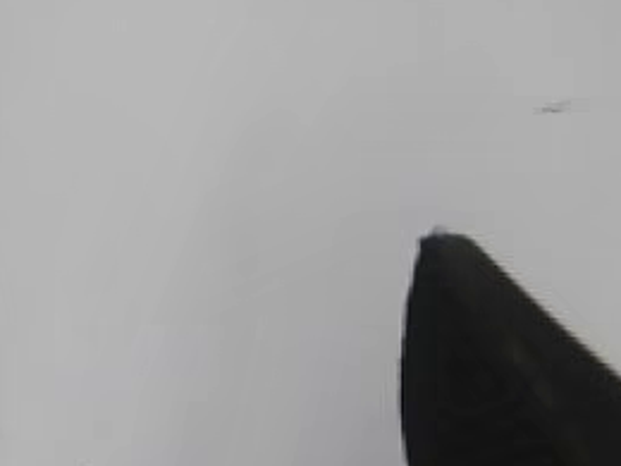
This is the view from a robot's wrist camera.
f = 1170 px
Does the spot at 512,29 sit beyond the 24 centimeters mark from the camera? Yes
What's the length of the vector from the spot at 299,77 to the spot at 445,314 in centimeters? 29.5
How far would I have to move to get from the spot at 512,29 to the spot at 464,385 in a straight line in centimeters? 32.4
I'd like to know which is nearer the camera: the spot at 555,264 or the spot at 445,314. spot at 445,314
